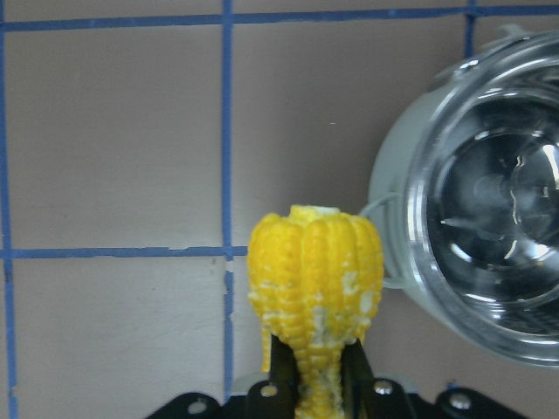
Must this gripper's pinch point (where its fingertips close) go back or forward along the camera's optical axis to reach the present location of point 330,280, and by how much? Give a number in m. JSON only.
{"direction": "back", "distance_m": 0.030}

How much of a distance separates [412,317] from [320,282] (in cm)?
33.9

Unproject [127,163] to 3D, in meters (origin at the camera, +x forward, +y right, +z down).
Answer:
(0.428, -0.164, -0.050)

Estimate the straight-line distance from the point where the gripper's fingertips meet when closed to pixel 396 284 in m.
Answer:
0.162

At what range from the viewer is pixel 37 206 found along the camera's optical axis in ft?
1.424

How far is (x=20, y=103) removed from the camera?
16.81 inches

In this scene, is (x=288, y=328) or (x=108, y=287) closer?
(x=288, y=328)

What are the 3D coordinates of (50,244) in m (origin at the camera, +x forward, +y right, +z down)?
(0.436, -0.250, 0.036)

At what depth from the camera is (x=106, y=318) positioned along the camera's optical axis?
440 mm

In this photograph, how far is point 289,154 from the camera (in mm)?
422

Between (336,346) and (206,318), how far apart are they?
1.066ft

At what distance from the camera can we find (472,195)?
380mm

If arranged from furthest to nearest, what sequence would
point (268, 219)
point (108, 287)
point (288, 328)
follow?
point (108, 287) > point (268, 219) > point (288, 328)

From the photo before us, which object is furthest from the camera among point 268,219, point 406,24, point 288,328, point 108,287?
point 108,287

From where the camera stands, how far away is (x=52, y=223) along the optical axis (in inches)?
17.12

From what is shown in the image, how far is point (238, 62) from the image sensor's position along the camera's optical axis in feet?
1.368

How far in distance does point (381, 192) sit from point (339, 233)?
8.68 inches

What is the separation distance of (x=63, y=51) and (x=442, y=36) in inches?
15.37

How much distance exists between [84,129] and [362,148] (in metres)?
0.292

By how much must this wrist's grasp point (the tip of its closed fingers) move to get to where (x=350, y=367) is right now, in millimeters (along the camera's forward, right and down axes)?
(-32, 9, -8)

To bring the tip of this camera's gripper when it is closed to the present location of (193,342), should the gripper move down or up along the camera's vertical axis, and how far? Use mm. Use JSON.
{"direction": "down", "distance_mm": 85}

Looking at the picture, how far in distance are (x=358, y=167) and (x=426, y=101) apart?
11.5 cm

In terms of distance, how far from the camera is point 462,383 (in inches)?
17.10

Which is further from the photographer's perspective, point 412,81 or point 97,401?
point 97,401

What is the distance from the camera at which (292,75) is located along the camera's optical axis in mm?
416

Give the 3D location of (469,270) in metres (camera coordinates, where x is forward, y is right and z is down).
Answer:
(0.376, 0.174, 0.055)

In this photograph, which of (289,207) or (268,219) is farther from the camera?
(289,207)
